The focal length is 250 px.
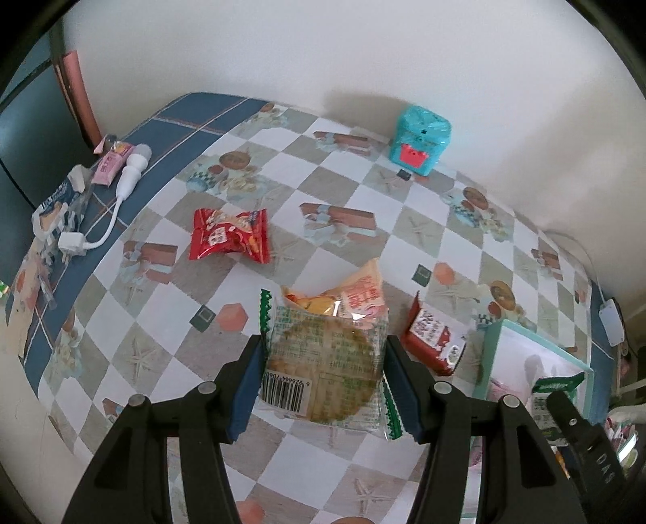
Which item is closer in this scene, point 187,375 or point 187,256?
point 187,375

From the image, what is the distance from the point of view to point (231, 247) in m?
0.249

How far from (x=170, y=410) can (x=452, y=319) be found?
10.82 inches

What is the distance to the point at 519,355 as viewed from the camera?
0.235 meters

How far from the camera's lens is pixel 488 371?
203 millimetres

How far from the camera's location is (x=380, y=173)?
340mm

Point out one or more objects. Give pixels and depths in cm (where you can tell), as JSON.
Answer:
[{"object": "orange snack bag", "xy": [355, 296], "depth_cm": 21.2}, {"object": "teal cube box", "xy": [420, 139], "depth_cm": 29.0}, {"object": "clear-wrapped round cracker packet", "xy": [323, 369]}, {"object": "pink tube", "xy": [113, 163]}, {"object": "red packet", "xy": [432, 339], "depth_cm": 21.5}, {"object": "checkered tablecloth", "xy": [343, 194], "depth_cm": 31.3}]

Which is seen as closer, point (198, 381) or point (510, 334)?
point (198, 381)

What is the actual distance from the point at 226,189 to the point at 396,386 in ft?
1.011

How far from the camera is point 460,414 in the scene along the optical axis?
0.057 m

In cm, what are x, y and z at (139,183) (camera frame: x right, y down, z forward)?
(-29.0, -14.9, 29.5)

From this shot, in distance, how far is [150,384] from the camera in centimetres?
18.9

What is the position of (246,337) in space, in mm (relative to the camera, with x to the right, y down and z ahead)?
(-73, 58, 225)

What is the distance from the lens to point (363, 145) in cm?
36.8

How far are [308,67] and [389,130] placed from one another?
19.2 centimetres

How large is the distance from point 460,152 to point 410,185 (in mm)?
132

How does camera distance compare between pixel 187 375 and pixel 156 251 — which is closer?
pixel 187 375

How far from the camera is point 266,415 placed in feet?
0.639
